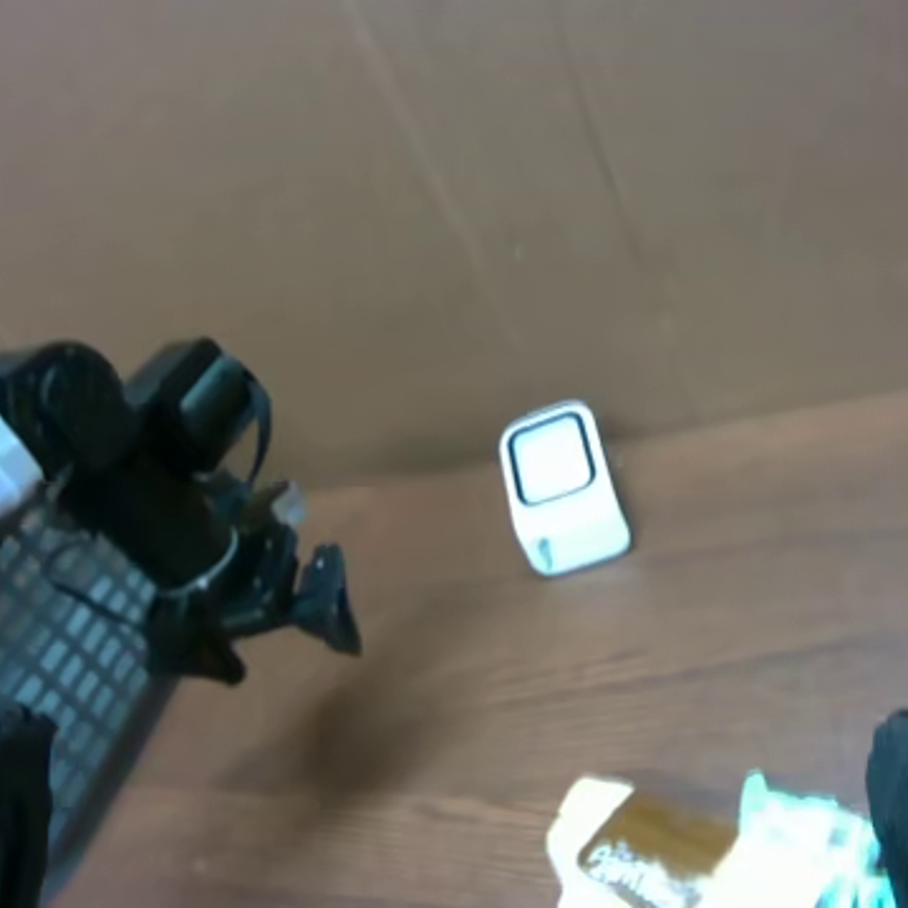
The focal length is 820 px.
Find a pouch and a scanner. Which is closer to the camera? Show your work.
Pouch: pixel (651, 856), depth ~ 43.2 cm
Scanner: pixel (563, 493), depth ~ 69.0 cm
Compare the depths: 43.2 < 69.0
Answer: pouch
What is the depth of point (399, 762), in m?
0.637
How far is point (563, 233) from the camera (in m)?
0.688
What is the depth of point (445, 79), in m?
0.627
